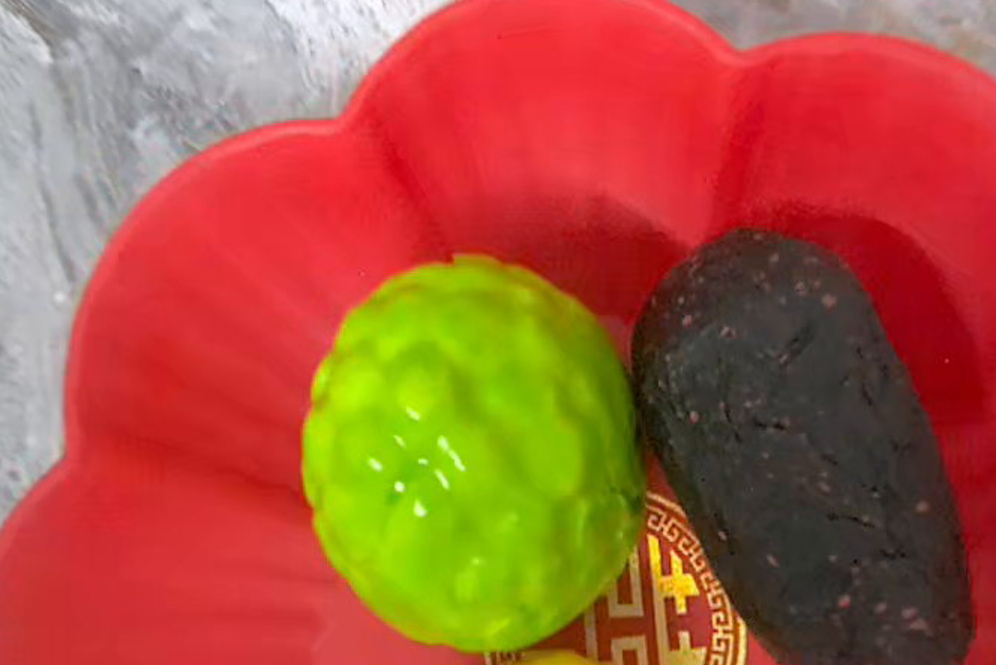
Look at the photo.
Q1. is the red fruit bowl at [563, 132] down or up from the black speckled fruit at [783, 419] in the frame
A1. Up.

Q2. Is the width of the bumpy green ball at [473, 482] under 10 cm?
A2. Yes.

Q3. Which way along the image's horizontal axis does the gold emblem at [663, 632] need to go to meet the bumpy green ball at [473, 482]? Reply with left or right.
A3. Left.

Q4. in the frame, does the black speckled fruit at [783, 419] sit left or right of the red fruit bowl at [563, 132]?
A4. Right.

